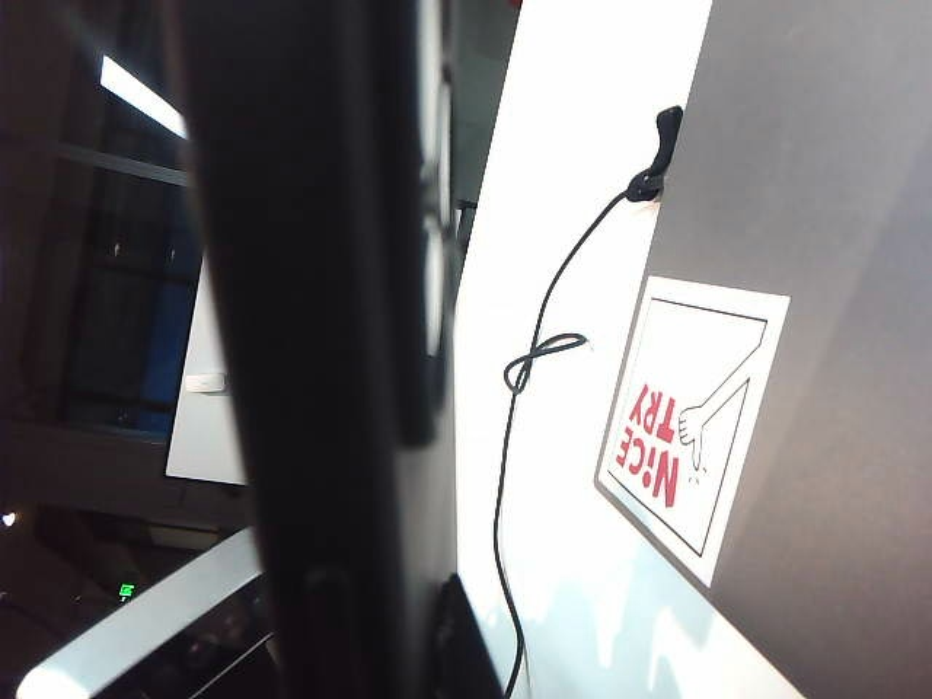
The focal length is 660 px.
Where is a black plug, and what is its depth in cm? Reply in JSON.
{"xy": [645, 188], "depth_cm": 32.9}
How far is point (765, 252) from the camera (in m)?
0.211
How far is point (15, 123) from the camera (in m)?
3.297
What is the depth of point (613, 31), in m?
0.458
